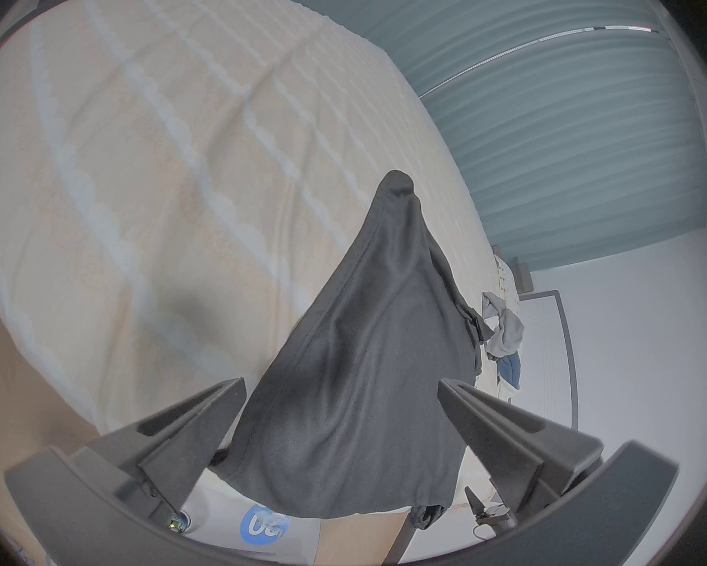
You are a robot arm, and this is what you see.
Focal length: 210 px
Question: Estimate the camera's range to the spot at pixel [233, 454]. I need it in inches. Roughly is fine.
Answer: 3

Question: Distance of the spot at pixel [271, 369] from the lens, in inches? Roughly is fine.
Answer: 5

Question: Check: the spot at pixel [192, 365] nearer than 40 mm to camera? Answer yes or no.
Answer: no

